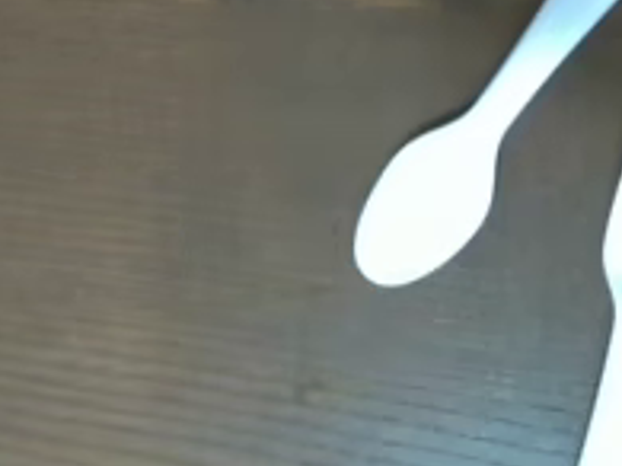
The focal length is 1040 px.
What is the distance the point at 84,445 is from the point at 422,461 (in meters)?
0.11

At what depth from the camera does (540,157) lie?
310mm

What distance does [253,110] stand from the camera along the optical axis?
33.4 centimetres

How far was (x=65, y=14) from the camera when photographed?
0.35 meters

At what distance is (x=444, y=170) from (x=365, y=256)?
37 millimetres

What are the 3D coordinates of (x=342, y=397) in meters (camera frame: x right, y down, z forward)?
(0.011, 0.050, 0.326)

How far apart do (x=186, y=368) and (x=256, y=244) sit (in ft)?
0.15

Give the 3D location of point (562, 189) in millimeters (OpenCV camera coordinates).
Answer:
(76, -13, 309)

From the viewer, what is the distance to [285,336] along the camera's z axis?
0.33 metres

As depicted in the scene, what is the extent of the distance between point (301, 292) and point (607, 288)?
9.4cm

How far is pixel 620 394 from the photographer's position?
0.996 feet

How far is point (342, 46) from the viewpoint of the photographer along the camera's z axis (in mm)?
327

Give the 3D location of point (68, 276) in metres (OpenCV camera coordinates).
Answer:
(-0.079, 0.013, 0.351)

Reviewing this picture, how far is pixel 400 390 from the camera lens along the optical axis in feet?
1.06

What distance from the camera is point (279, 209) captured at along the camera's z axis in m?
0.33

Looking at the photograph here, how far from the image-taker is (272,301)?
0.33 metres

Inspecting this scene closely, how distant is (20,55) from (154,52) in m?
0.05

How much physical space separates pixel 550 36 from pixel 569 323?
8.7 centimetres
